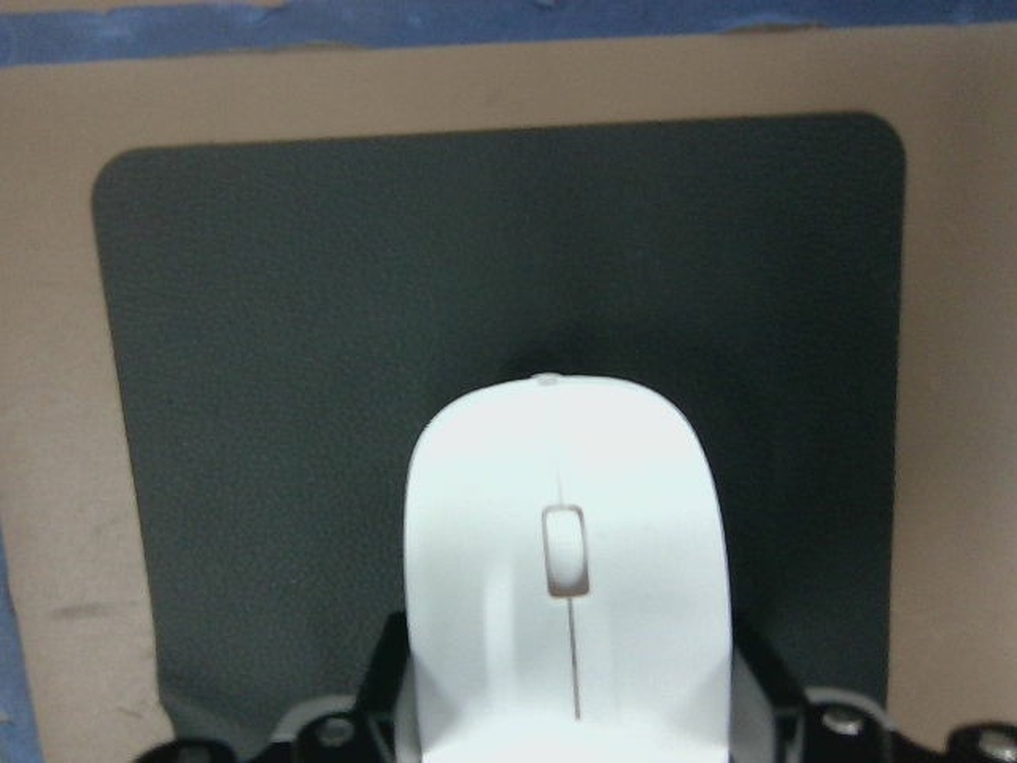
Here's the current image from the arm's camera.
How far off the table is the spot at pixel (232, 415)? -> ~0.0 cm.
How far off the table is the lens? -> ~15.2 cm.
